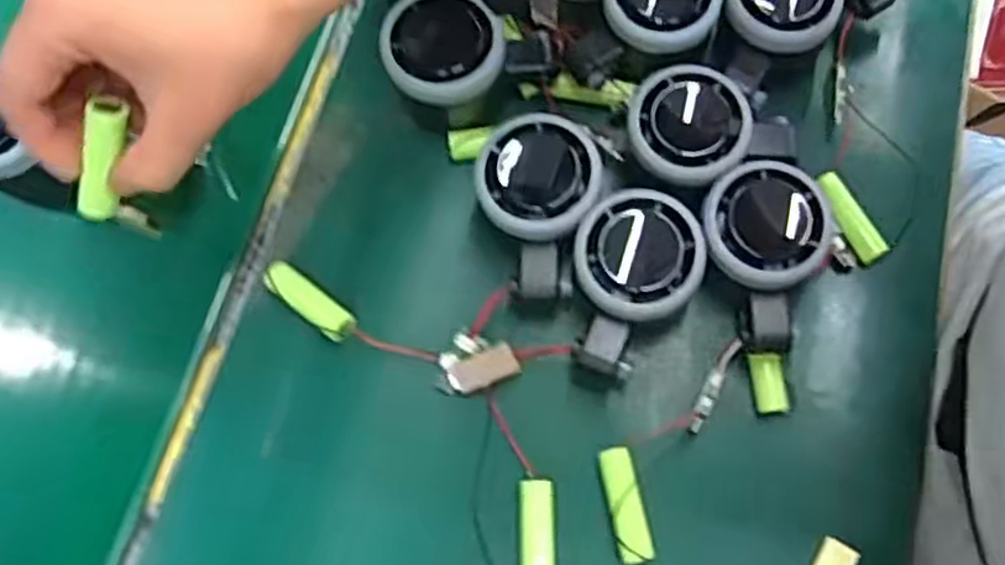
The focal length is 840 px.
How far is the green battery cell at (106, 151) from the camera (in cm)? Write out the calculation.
Opposite edges: (108, 96), (97, 222)
True span ≈ 4.9 cm
Apparent span = √((108 − 97)² + (222 − 96)²) = 126 px
Depth = focal length × true span ÷ apparent span = 840 × 4.9 ÷ 126 = 32.7 cm
